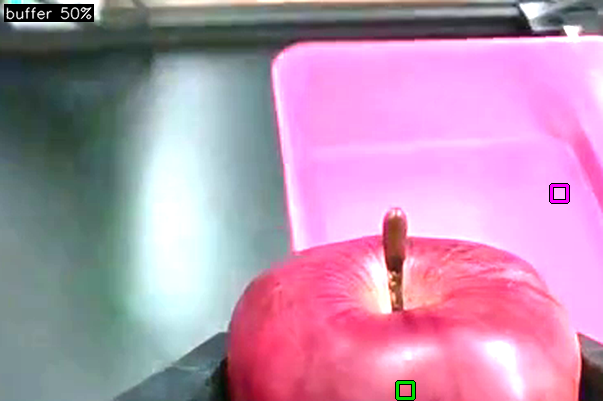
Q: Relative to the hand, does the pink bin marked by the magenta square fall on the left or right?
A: right
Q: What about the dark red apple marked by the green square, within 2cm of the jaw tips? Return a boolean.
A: false
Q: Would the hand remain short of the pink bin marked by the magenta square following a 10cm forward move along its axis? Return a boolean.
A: true
